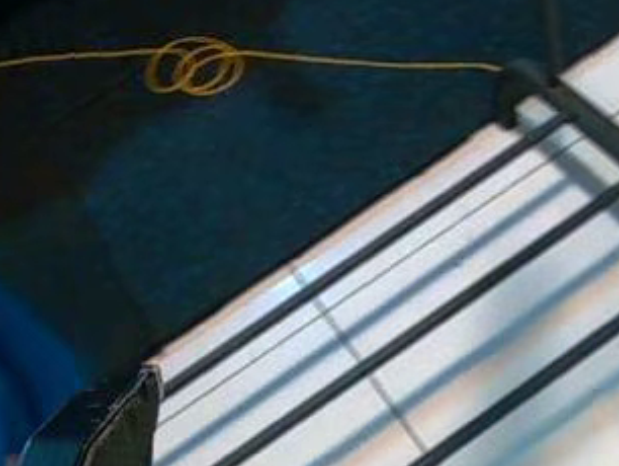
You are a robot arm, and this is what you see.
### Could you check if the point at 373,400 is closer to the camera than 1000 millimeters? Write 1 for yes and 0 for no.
1

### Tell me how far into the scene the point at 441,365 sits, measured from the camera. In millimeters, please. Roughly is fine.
About 827 millimeters

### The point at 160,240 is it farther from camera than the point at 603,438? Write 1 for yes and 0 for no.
1

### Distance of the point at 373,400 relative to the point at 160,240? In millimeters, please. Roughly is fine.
About 377 millimeters

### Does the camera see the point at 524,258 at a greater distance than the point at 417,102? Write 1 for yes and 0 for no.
0

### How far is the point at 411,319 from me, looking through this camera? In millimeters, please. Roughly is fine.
About 865 millimeters

